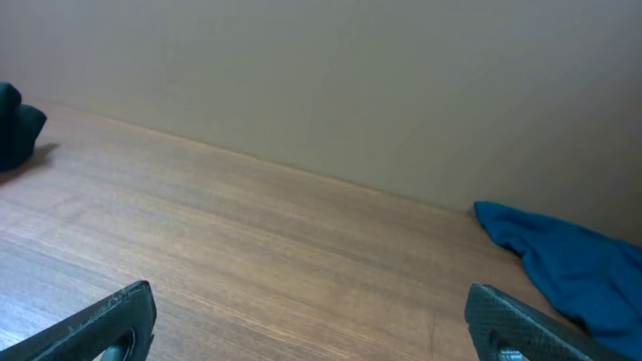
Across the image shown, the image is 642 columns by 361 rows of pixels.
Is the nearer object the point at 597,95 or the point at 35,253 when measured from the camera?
the point at 35,253

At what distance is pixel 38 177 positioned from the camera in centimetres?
46.5

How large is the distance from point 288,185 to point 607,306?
0.463m

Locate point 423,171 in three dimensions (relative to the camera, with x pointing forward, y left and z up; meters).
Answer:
(0.597, -0.194, 0.013)

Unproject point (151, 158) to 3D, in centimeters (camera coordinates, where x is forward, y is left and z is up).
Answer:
(58.3, 29.8, 3.7)

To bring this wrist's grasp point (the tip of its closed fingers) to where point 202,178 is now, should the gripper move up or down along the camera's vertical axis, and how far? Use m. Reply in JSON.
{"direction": "up", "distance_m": 0.035}

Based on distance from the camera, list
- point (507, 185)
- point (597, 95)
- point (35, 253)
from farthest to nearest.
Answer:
point (507, 185) → point (597, 95) → point (35, 253)

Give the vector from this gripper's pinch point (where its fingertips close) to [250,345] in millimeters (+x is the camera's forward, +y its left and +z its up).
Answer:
(192, 60, -112)

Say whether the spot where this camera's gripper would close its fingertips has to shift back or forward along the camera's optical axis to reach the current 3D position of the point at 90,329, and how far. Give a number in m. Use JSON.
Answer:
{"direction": "back", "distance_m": 0.028}

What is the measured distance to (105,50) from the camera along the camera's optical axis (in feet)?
2.174

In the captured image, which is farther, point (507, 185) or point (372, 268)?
point (507, 185)

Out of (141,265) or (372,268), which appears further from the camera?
(372,268)

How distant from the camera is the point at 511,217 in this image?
0.553 meters

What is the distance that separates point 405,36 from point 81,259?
0.526 m

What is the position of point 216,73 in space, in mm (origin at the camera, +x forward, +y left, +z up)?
(620, 195, 202)

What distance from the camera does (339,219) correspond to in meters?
0.509

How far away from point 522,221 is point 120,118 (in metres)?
0.832

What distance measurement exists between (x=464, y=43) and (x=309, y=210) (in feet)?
1.154

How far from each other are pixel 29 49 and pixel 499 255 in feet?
3.350

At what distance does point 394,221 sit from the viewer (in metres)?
0.537

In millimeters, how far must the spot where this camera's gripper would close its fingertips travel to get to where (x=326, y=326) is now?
252

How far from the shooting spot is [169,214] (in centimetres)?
44.3

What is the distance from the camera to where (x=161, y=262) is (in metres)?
0.358

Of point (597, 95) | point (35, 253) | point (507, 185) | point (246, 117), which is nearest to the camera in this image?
point (35, 253)

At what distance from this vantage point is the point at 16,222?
373mm

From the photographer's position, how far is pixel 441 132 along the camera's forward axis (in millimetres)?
560

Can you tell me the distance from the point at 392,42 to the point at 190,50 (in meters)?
0.375
